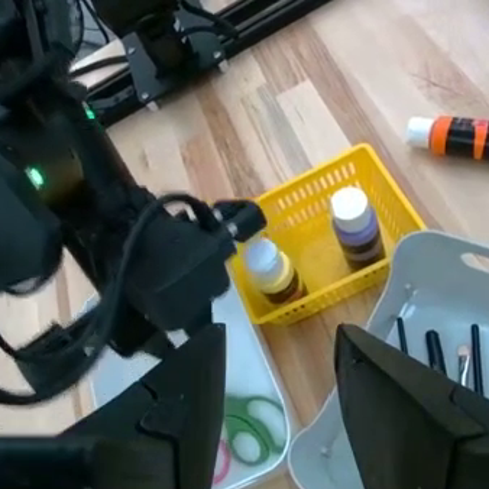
> The orange bottle doesn't move. Which way, right or left, does the yellow basket located at (297,203) need to travel in the image to reach it?
right
> camera frame: the location of the yellow basket located at (297,203) relative to the white tray located at (252,378), as left/right, up/down, forward/back distances? Give it in cm.
right by 4.2 cm, up by 15.6 cm, forward by 2.6 cm
> can you tell me if the white tray located at (252,378) is down or up from the orange bottle in the picture?
down
